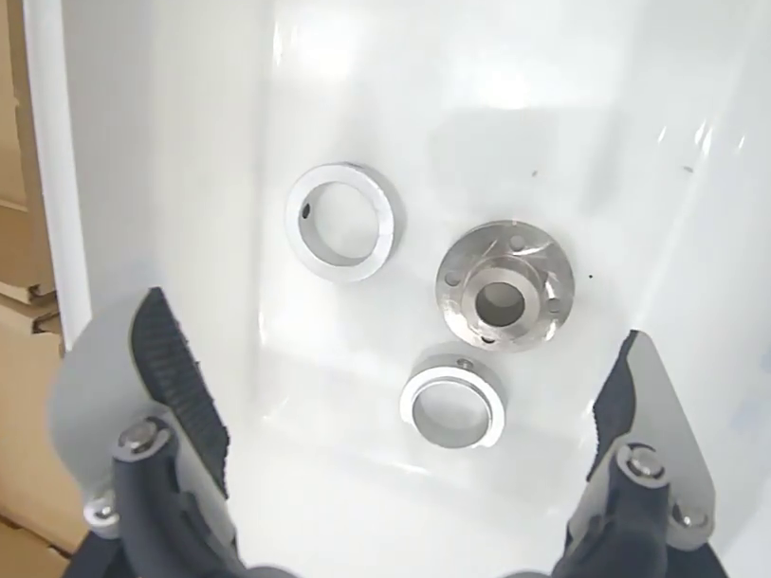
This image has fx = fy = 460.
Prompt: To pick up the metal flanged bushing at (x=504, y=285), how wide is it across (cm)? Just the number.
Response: 5.3

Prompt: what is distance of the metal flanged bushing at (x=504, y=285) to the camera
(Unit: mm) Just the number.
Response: 174

